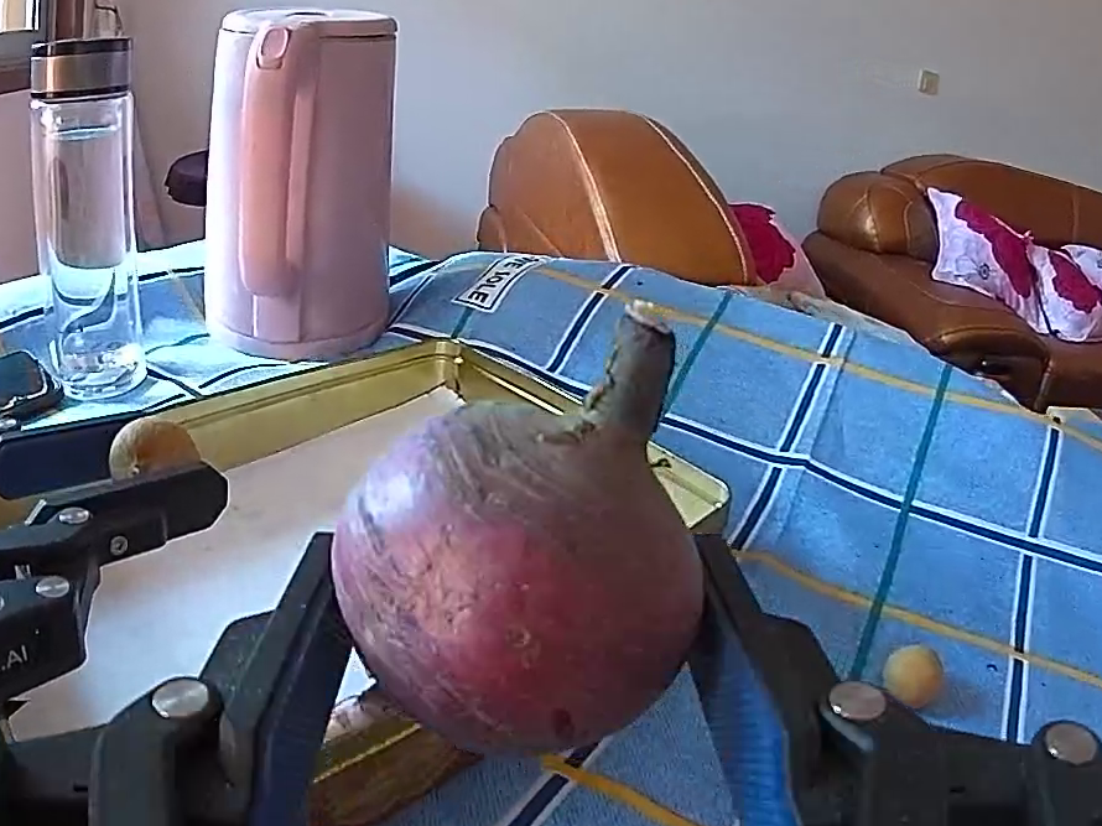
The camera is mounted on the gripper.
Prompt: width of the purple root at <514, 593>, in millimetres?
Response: Around 44 millimetres across.

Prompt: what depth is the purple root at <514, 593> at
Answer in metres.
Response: About 0.083 metres from the camera.

